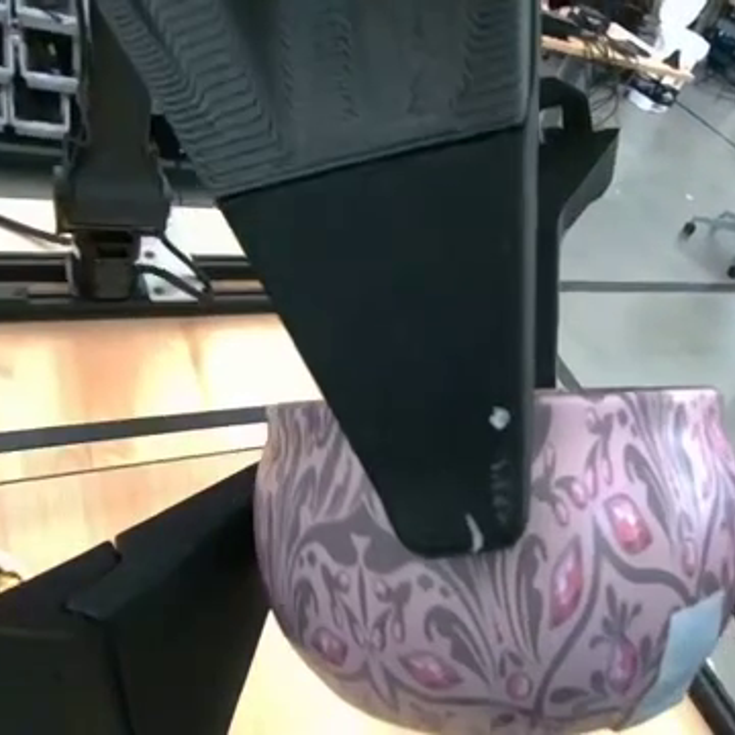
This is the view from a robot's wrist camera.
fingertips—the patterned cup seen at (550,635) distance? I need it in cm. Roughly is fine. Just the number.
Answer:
4
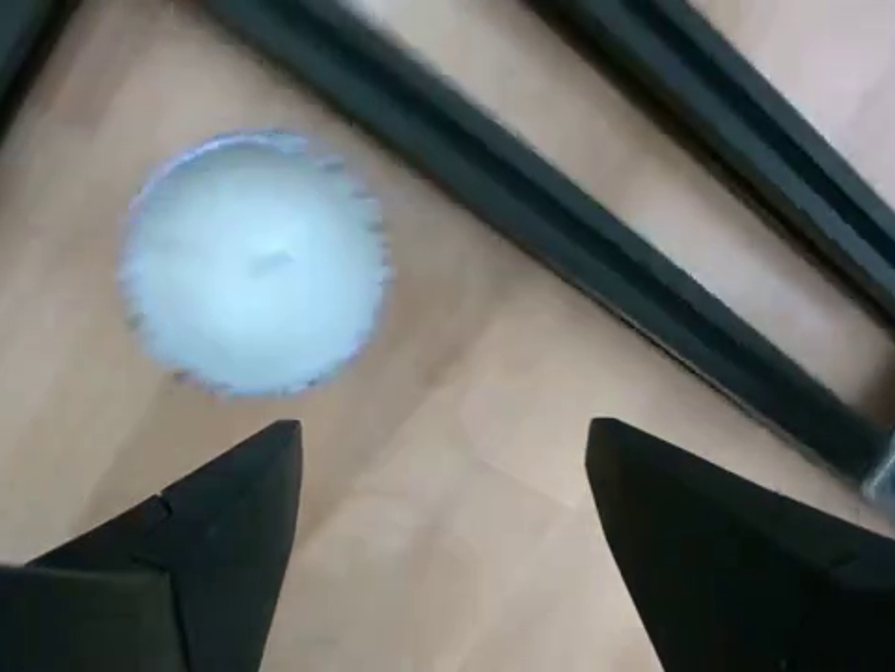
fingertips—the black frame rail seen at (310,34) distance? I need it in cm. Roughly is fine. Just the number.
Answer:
10
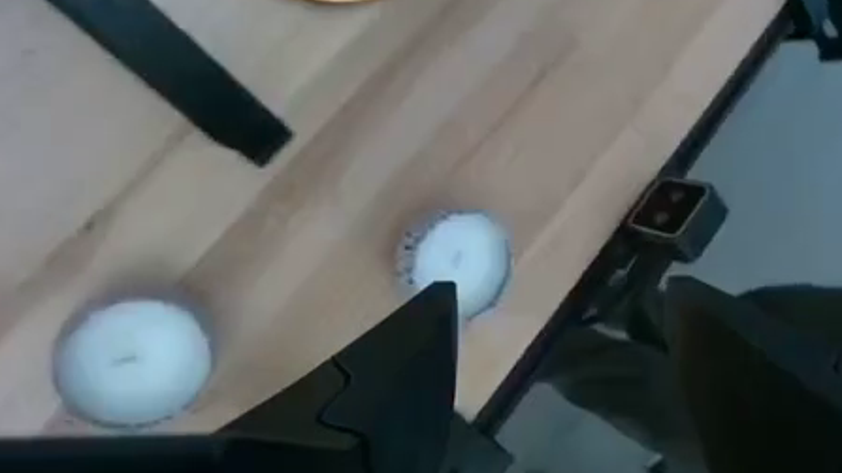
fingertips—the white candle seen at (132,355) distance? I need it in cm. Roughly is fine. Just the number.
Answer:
23
